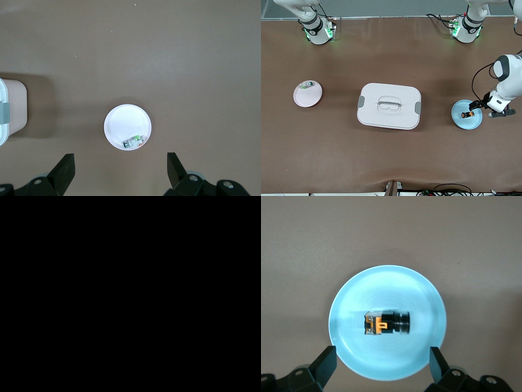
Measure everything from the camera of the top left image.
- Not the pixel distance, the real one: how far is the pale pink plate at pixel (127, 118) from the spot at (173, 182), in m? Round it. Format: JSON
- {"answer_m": 0.50}
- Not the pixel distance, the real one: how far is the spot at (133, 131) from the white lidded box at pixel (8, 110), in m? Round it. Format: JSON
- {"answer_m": 0.42}
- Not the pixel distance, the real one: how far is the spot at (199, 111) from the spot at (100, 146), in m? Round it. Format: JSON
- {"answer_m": 0.42}
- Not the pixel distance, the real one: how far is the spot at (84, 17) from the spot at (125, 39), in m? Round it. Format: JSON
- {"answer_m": 0.18}
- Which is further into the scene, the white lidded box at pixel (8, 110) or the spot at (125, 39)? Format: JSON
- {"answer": "spot at (125, 39)"}
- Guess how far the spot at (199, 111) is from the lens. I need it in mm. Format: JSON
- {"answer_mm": 616}
